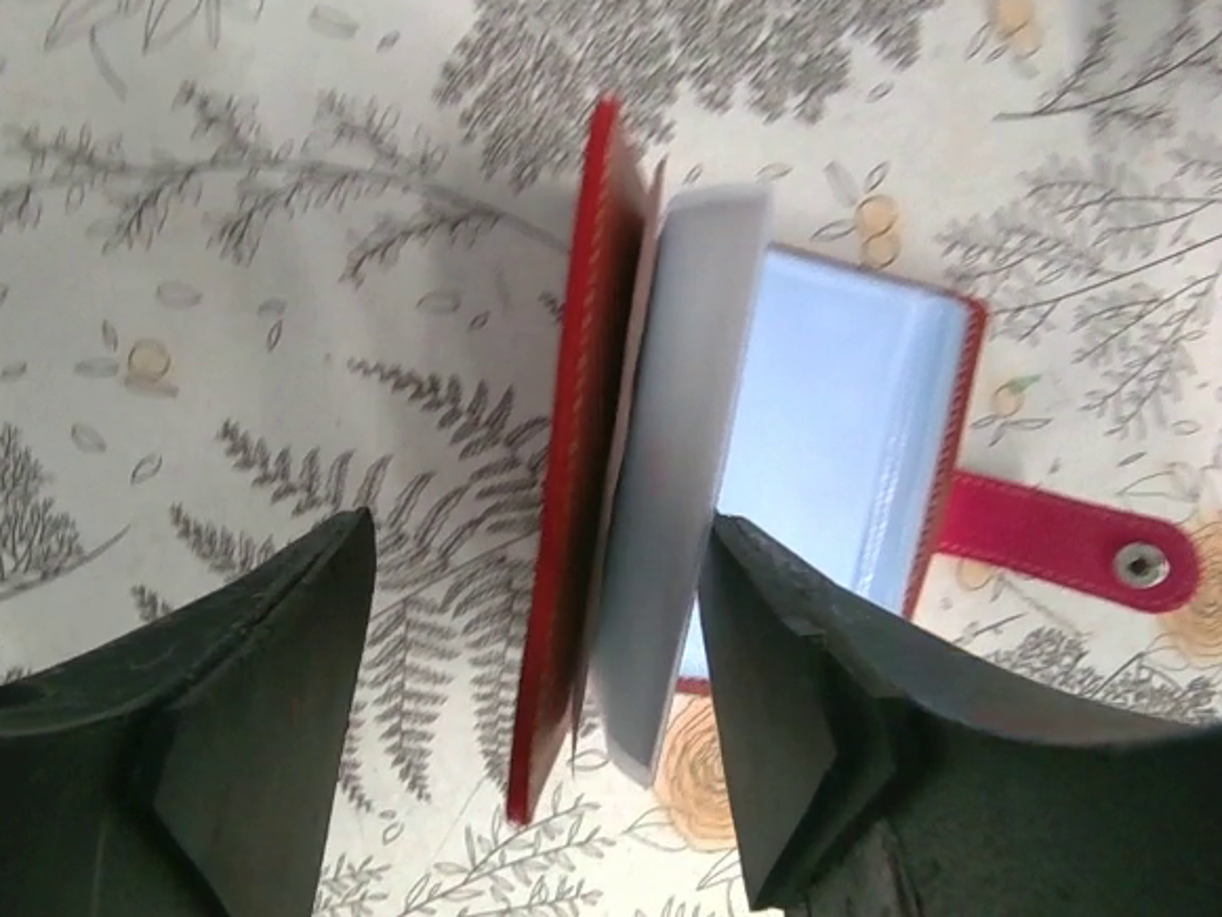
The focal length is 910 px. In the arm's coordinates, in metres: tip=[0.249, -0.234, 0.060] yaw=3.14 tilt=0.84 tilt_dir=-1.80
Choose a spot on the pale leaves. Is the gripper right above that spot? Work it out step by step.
Pale leaves: pixel (688, 476)
Where the gripper would land: (540, 535)
Error right in the picture ≈ 0.019 m
Error up in the picture ≈ 0.011 m
Picture right, in the arm's axes = (cos(yaw), sin(yaw)) = (cos(3.14), sin(3.14)) = (-1.000, 0.002)
Picture up, in the arm's axes = (-sin(yaw), cos(yaw)) = (-0.002, -1.000)
Move = error right × picture right + error up × picture up = 0.019 × (-1.000, 0.002) + 0.011 × (-0.002, -1.000) = (-0.019, -0.011) m
Goal = tip + move = (0.249, -0.234) + (-0.019, -0.011) = (0.230, -0.245) m
Distance to move = √((-0.019)² + (-0.011)²) = 0.022 m
Lined up (within 0.02 m)? 0.022 ≥ 0.02, so no
